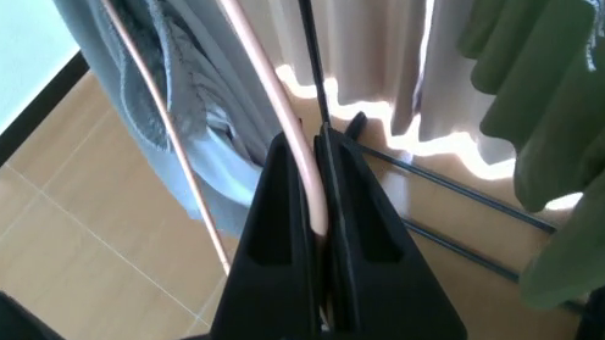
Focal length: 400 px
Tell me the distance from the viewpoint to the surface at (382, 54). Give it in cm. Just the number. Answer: 102.8
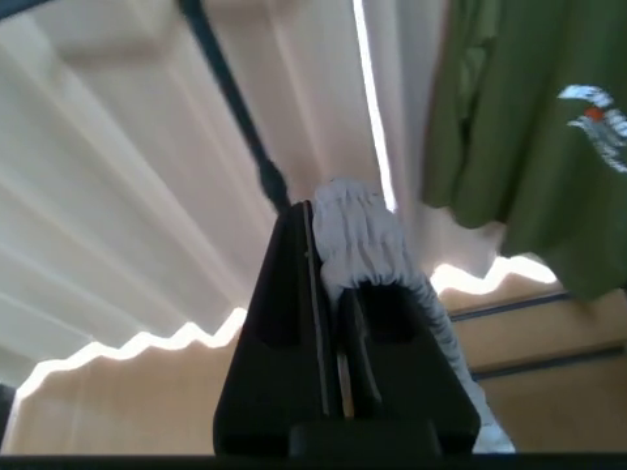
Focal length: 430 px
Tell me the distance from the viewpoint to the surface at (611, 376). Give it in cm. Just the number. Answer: 109.2
